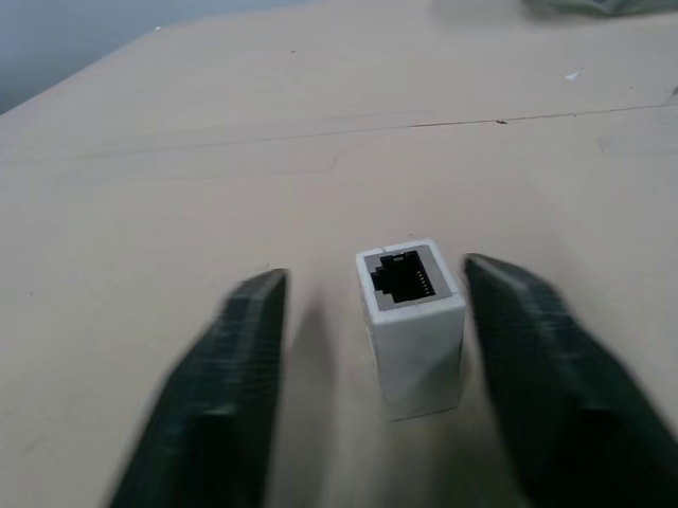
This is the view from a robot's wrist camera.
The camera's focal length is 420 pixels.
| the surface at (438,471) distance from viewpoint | 3.3 inches. |
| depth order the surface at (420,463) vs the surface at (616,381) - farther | The surface at (420,463). |
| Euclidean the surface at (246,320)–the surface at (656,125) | 7.1 inches. |
